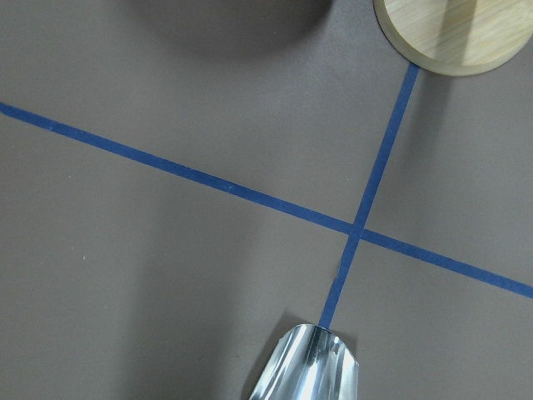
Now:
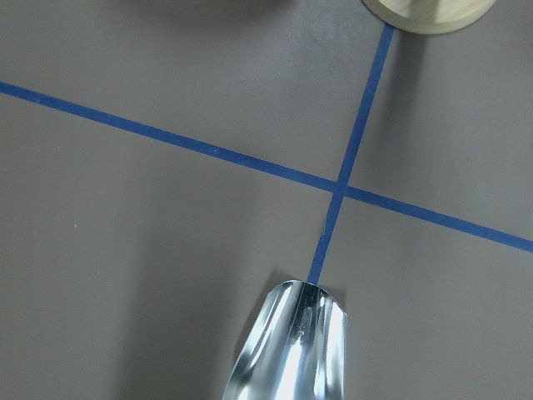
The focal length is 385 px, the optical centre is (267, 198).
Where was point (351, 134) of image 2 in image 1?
[369, 175]
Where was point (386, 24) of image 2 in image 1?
[411, 64]
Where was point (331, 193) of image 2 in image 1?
[346, 236]
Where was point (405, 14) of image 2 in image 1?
[432, 55]
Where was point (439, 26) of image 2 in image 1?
[466, 68]
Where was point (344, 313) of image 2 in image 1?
[355, 361]
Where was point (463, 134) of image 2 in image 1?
[485, 180]
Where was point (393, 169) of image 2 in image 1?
[412, 213]
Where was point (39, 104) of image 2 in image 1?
[51, 131]
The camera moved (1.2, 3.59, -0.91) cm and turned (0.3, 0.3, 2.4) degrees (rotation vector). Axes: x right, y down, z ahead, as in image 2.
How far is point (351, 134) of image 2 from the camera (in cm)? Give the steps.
Match in image 1: (369, 175)
Lens distortion: small
Without the rotation = (369, 175) rotated by (-0.3, -0.3, -2.4) degrees = (366, 173)
Disparity in y = 173 - 134 = 39 px
Pixels from centre = 173 - 198 = -25 px
Depth = (focal length · move down - pixels from centre · move ahead) / disparity = (385 · 3.59 - (-25) · (-0.91)) / 39 = (1382.15 - 22.75) / 39 = 1359.4 / 39 = 34.9 cm
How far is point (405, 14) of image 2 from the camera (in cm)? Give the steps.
Match in image 1: (432, 55)
Lens distortion: small
Without the rotation = (432, 55) rotated by (-0.3, -0.3, -2.4) degrees = (423, 51)
Disparity in y = 51 - 14 = 37 px
Pixels from centre = 51 - 198 = -147 px
Depth = (focal length · move down - pixels from centre · move ahead) / disparity = (385 · 3.59 - (-147) · (-0.91)) / 37 = (1382.15 - 133.77) / 37 = 1248.38 / 37 = 33.7 cm
